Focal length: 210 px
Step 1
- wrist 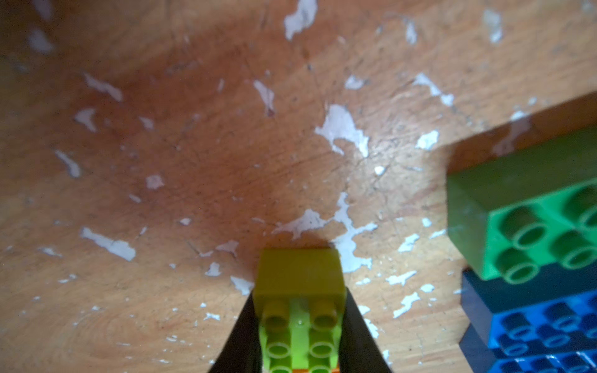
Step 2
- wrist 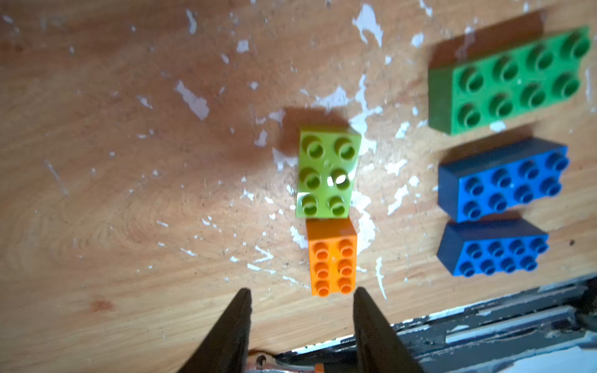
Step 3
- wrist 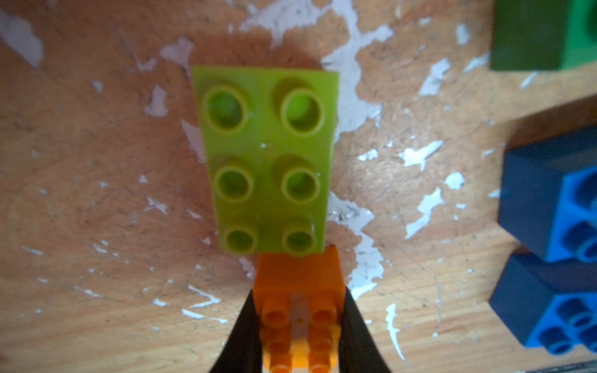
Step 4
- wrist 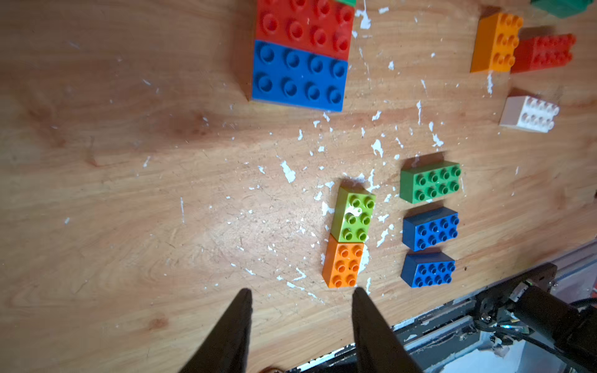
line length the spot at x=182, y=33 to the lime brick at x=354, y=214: 19.3 cm.
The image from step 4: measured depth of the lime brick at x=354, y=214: 20.2 cm.
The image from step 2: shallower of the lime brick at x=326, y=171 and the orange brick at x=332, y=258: The lime brick.
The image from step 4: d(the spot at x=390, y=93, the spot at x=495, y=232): 28.1 cm.
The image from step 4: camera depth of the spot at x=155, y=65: 14.4 cm.
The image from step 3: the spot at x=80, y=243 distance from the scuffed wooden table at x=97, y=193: 2.7 cm.
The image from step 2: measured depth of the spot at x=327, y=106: 11.7 cm.
